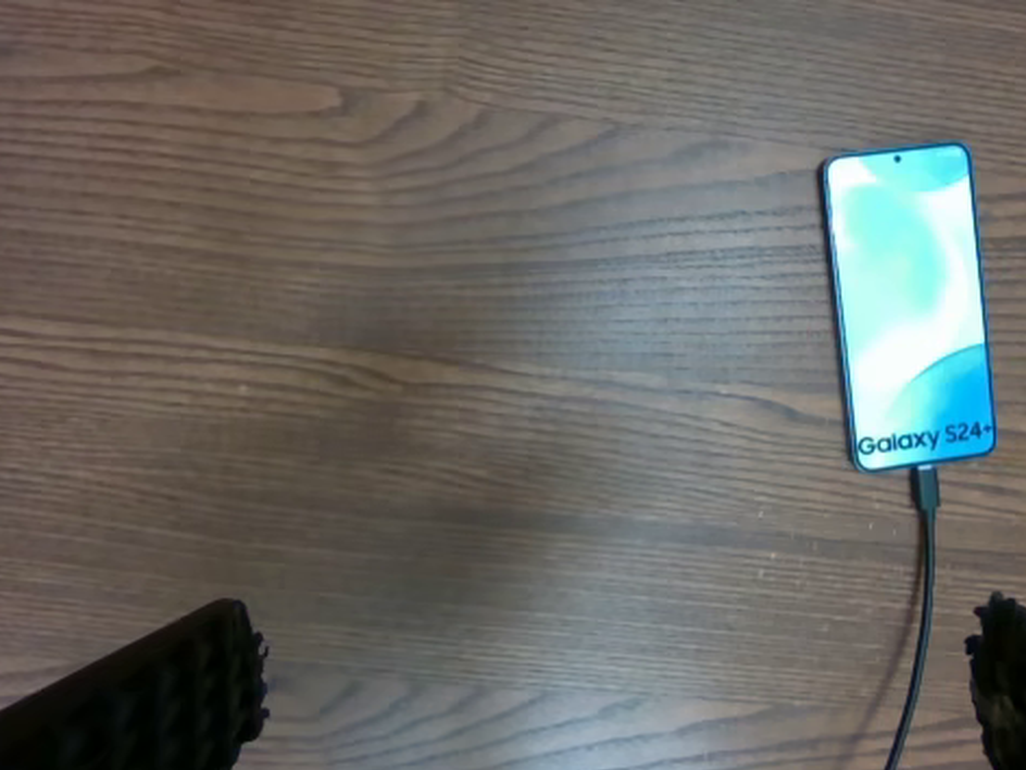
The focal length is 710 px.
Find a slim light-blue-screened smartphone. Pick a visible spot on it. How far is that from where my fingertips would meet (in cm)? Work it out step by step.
Where the fingertips would meet: pixel (591, 643), depth: about 9.5 cm
Slim light-blue-screened smartphone: pixel (898, 192), depth: about 34.4 cm
Ahead = object depth - fingertip depth = 34.4 - 9.5 = 24.9 cm
Right of the fingertips: about 14.8 cm
Down from the fingertips: about -13.2 cm
Distance = sqrt(ahead^2 + right^2 + down^2) = sqrt(24.9^2 + 14.8^2 + (-13.2)^2) = 31.8 cm
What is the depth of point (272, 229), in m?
0.332
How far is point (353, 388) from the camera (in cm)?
34.0
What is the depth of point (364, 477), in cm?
34.3
